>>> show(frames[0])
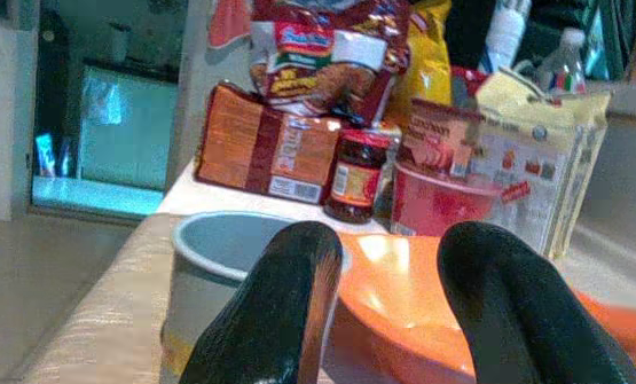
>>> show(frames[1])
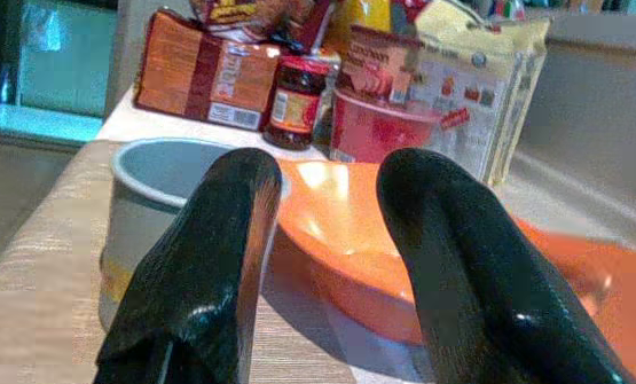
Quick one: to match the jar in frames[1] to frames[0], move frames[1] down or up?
down
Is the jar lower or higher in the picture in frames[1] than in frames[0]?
higher
